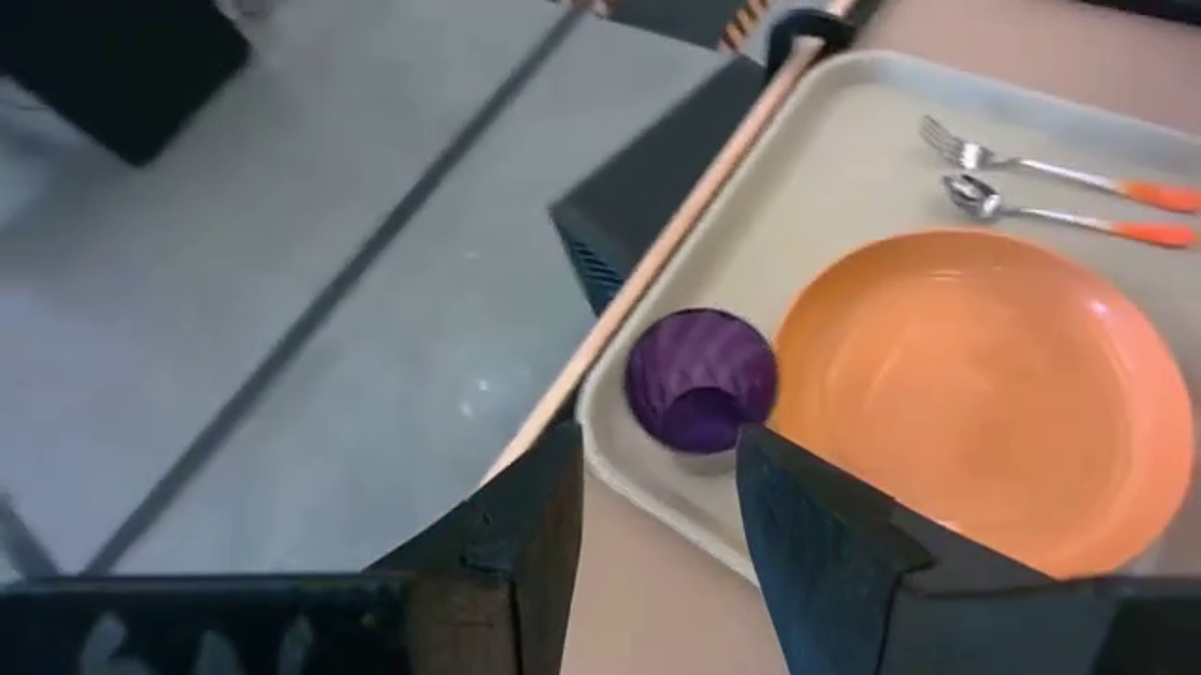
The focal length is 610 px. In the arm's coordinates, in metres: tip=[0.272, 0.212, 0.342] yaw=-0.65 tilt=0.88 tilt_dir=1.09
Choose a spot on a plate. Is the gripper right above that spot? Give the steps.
Plate: at (982, 383)
Where the gripper would land: (732, 622)
Gap right in the image ≈ 0.201 m
Gap up in the image ≈ 0.158 m
Image right, in the arm's axes = (cos(yaw), sin(yaw)) = (cos(-0.65), sin(-0.65)) = (0.796, -0.605)
Image up, in the arm's axes = (-sin(yaw), cos(yaw)) = (0.605, 0.796)
Move = gap right · image right + gap up · image up = 0.201 · (0.796, -0.605) + 0.158 · (0.605, 0.796) = (0.256, 0.004) m
Goal = tip + move = (0.272, 0.212) + (0.256, 0.004) = (0.528, 0.216) m
Length of the move = √(0.256² + 0.004²) = 0.256 m
Lined up (within 0.02 m)? 0.256 ≥ 0.02, so no
